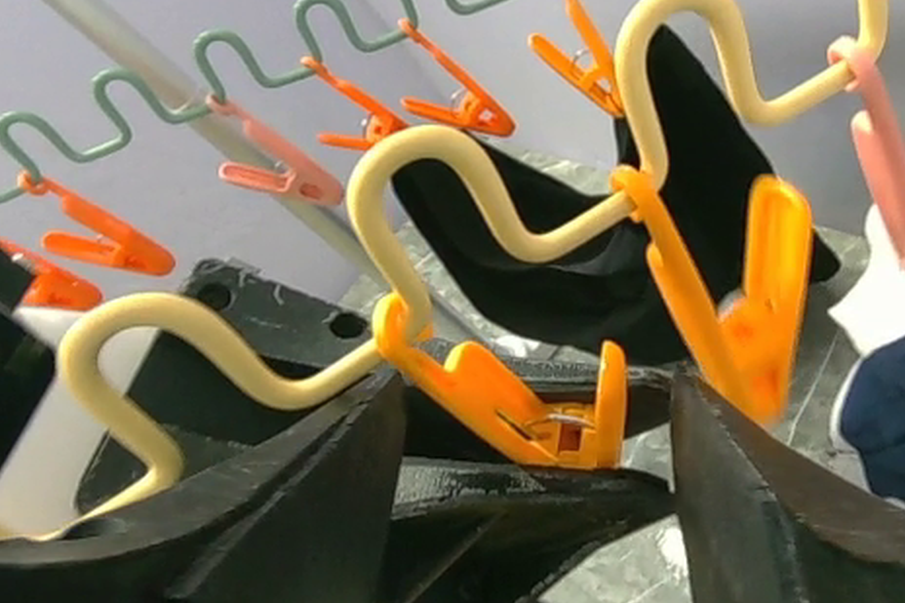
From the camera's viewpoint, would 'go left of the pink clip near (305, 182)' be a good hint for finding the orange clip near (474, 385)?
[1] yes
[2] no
2
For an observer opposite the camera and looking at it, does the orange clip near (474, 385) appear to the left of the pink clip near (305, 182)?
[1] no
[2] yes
2
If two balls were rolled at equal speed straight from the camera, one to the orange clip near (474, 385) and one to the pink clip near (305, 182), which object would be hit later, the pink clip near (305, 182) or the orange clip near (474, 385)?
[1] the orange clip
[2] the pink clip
2
